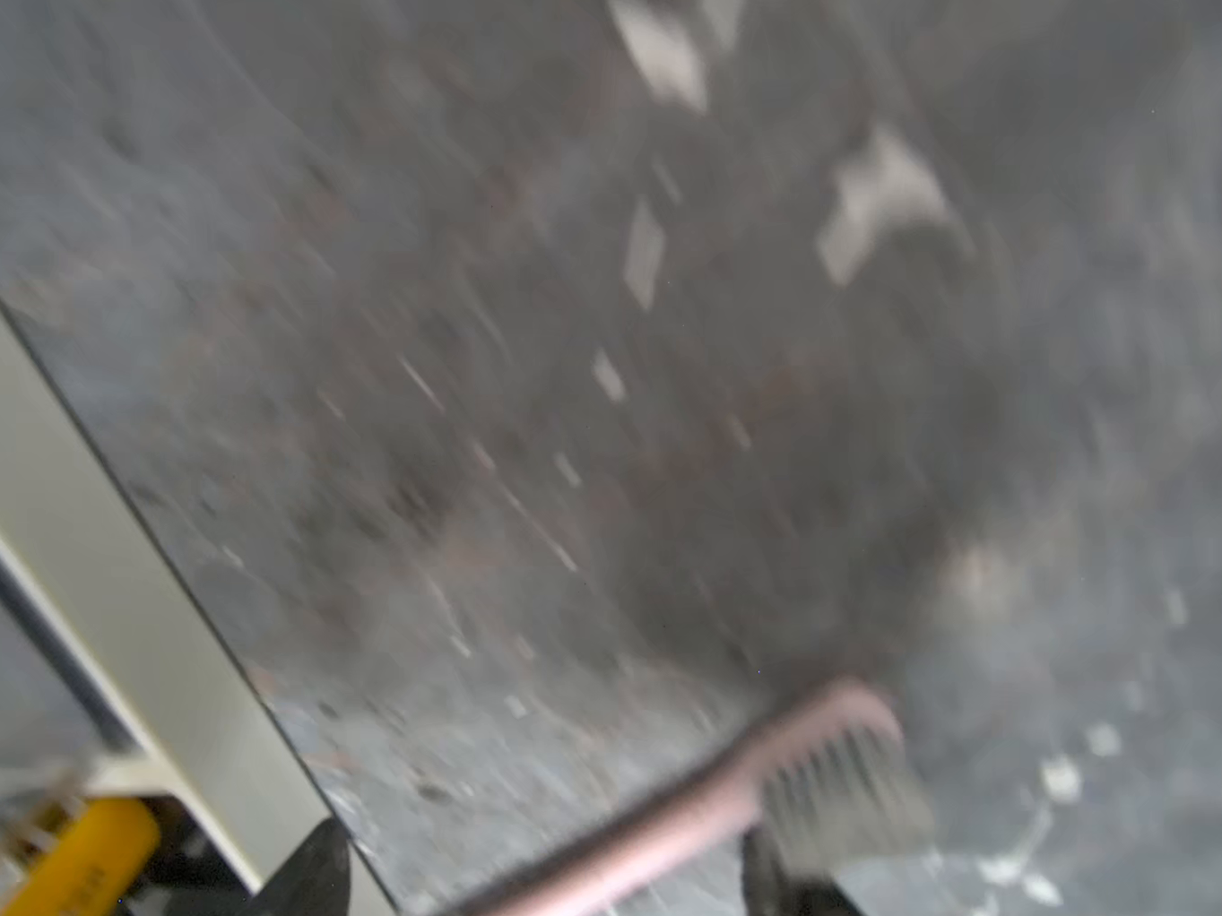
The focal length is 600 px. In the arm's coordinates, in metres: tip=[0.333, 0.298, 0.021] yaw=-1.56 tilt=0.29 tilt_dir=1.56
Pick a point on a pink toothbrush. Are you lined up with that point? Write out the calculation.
Pink toothbrush: pixel (624, 859)
Spot straight below the gripper: (579, 791)
Offset right in the picture ≈ 0.009 m
Offset up in the picture ≈ -0.014 m
Picture right, in the arm's axes = (cos(yaw), sin(yaw)) = (cos(-1.56), sin(-1.56)) = (0.011, -1.000)
Picture up, in the arm's axes = (-sin(yaw), cos(yaw)) = (1.000, 0.011)
Move = offset right × picture right + offset up × picture up = 0.009 × (0.011, -1.000) + (-0.014) × (1.000, 0.011) = (-0.014, -0.009) m
Target = tip + move = (0.333, 0.298) + (-0.014, -0.009) = (0.319, 0.289) m
Length of the move = √((-0.014)² + (-0.009)²) = 0.017 m
Lined up (within 0.02 m)? 0.017 < 0.02, so yes
